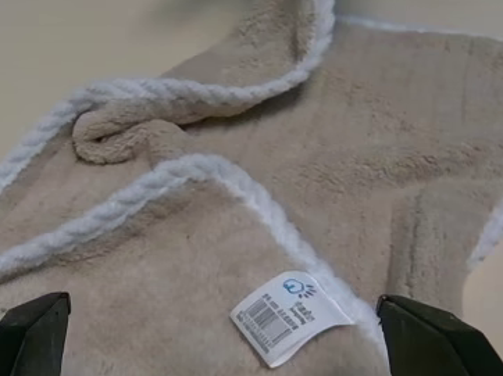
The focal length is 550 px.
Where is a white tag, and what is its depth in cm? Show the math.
Location: (291, 315)
Edges: (251, 345), (323, 293)
Size in the image = √((323 - 251)² + (345 - 293)²) = 89 px
True size ≈ 2.8 cm
Distance = focal length × true size / size in the image = 550 × 2.8 / 89 = 17.3 cm
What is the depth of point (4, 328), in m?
0.097
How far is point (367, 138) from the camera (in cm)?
23.3
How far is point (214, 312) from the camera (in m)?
0.176
